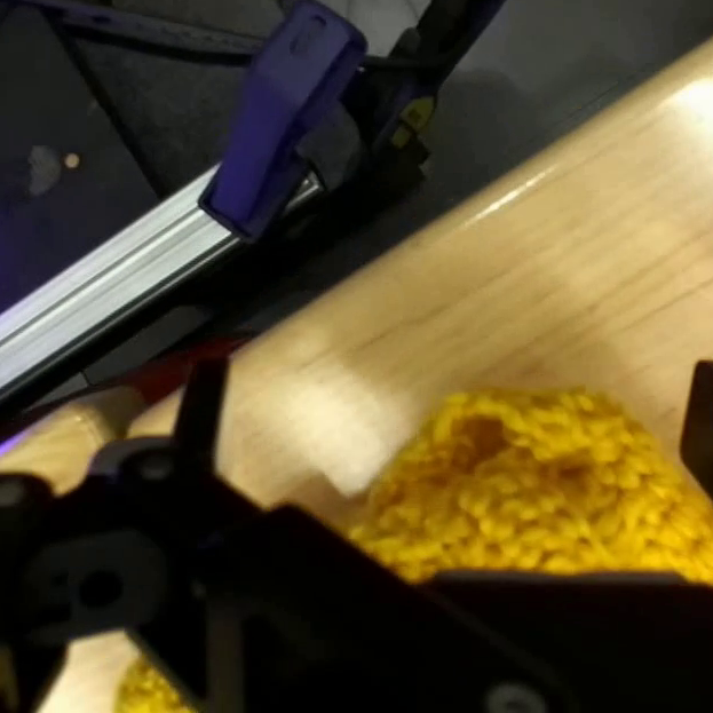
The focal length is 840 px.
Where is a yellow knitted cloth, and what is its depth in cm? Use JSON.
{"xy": [532, 485], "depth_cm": 17.2}
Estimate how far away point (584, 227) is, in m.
0.215
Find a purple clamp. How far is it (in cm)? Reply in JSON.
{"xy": [309, 58], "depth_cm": 24.9}
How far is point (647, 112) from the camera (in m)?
0.210
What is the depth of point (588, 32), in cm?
116.6
